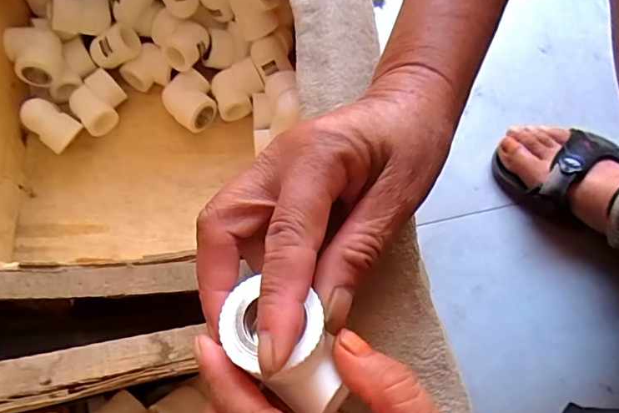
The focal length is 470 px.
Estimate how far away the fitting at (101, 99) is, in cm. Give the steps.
Edge pixels: (80, 84), (116, 125)
Physical size ≈ 5.9 cm
Apparent size = √((116 − 80)² + (125 − 84)²) = 55 px
Distance from the camera = focal length × physical size ÷ apparent size = 470 × 5.9 ÷ 55 = 50.4 cm
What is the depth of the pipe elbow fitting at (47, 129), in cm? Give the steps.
Edge pixels: (24, 101), (72, 142)
Physical size ≈ 6.6 cm
Apparent size = √((72 − 24)² + (142 − 101)²) = 63 px
Distance from the camera = focal length × physical size ÷ apparent size = 470 × 6.6 ÷ 63 = 49.2 cm
